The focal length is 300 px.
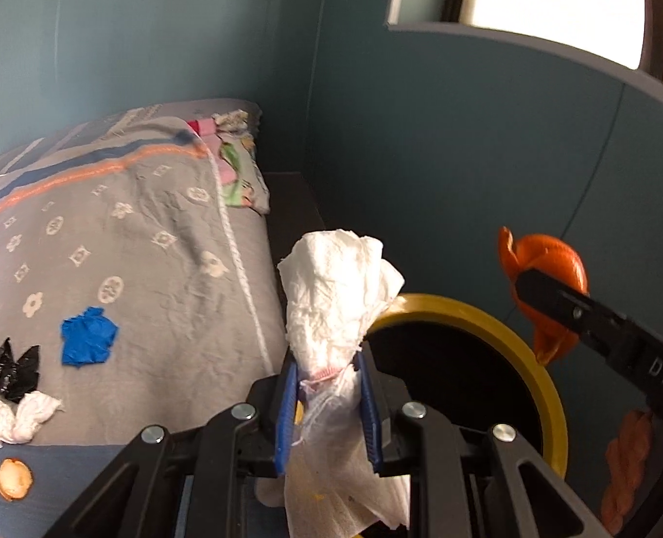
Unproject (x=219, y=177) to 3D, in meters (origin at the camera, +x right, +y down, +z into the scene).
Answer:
(-0.218, -0.181, 0.539)

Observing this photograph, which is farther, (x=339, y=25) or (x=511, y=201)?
(x=339, y=25)

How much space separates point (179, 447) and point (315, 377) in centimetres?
5.3

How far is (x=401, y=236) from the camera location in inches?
28.13

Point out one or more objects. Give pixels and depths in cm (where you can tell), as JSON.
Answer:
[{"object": "black scrap", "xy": [11, 369]}, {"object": "folded cloth", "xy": [239, 175], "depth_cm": 58.2}, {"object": "blue scrap", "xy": [86, 337], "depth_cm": 24.1}, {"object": "yellow-rimmed trash bin", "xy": [548, 378], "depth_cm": 23.7}, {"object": "crumpled white paper towel", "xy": [337, 286], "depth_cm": 11.9}, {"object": "bed", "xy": [142, 223], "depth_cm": 42.1}]

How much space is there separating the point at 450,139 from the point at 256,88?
1.245 metres

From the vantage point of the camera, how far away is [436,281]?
0.588m

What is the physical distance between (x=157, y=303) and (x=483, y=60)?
2.015 feet

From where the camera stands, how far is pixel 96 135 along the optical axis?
2.860 feet

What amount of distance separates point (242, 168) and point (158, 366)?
18.91 inches

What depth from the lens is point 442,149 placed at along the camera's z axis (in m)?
0.524

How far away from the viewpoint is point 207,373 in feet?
0.870

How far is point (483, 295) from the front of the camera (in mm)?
457

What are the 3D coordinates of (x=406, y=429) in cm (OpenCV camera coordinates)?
(2.1, 4.4, 7.2)

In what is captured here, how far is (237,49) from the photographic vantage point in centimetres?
114.6

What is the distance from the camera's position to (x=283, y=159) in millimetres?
1646

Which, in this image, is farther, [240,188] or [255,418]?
[240,188]

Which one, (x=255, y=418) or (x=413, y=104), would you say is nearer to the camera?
(x=255, y=418)
